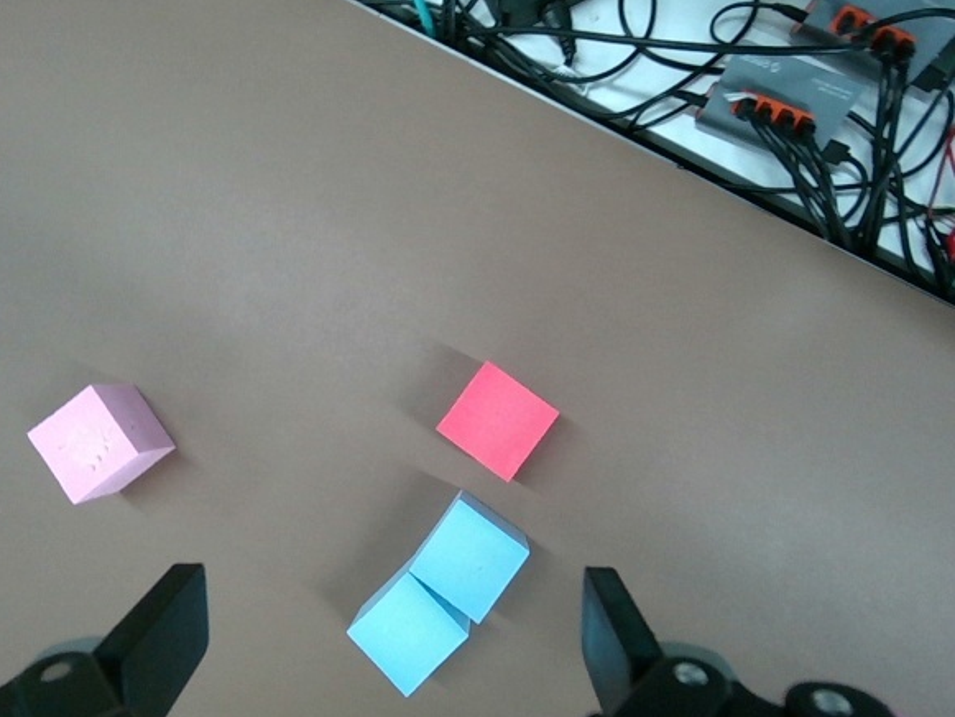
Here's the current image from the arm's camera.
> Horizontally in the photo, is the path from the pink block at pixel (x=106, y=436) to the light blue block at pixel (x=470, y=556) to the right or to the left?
right
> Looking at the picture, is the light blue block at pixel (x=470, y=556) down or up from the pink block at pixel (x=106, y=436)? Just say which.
down
